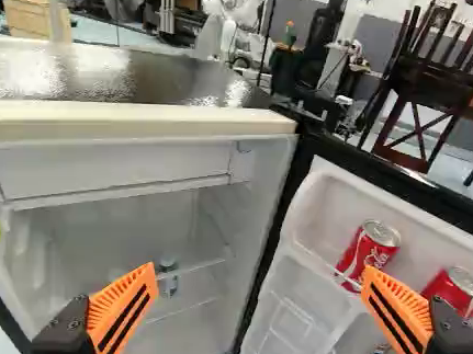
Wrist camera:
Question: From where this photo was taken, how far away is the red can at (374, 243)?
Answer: Looks like 33.9 centimeters.

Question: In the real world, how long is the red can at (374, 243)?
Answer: It's about 8.9 centimeters long.

